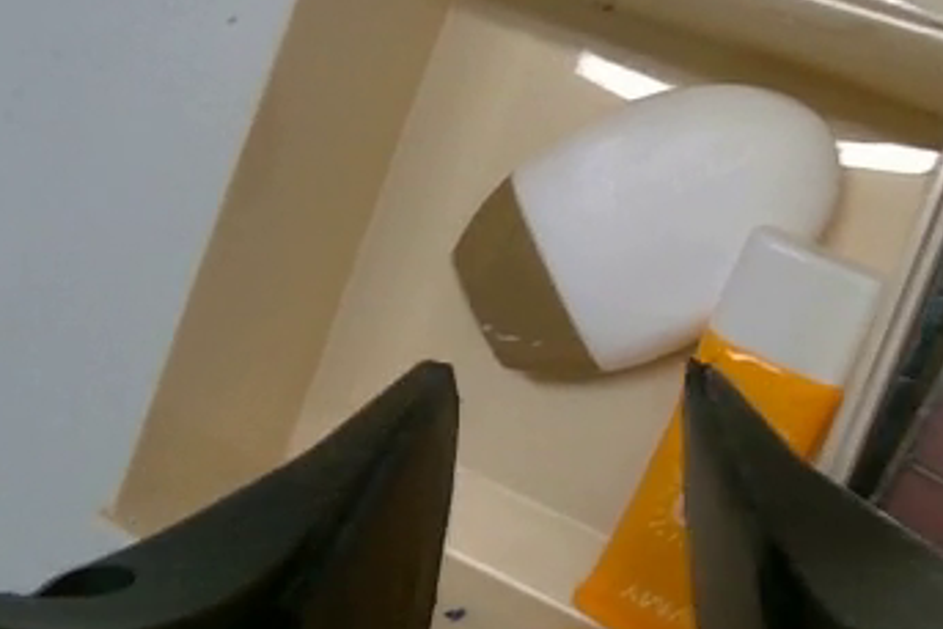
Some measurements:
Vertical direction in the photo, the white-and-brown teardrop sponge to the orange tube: down.
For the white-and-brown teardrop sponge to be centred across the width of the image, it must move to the left.
